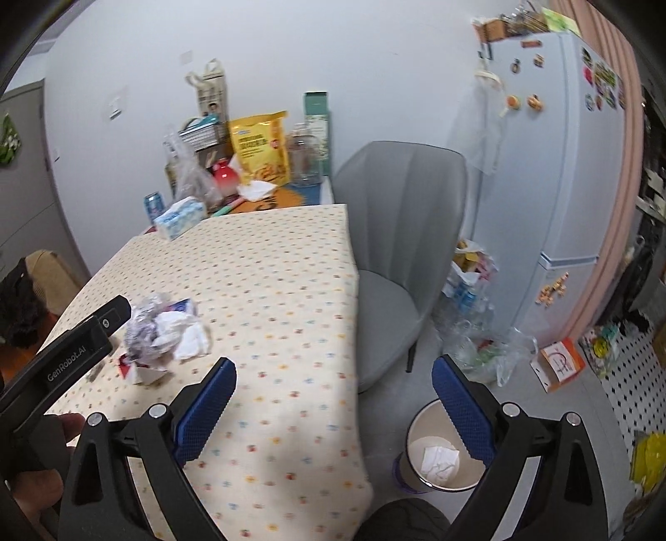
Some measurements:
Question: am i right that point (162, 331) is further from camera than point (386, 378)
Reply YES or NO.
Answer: NO

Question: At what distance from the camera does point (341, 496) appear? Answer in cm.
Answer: Around 16.6 cm

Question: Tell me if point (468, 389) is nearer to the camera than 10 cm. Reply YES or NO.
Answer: YES

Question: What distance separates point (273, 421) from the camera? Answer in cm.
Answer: Around 22.2 cm

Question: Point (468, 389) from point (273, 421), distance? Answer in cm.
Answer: Around 20.3 cm

